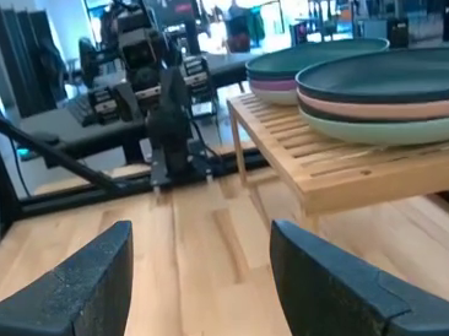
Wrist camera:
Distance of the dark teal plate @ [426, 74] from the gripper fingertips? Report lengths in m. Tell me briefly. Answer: 0.446 m.
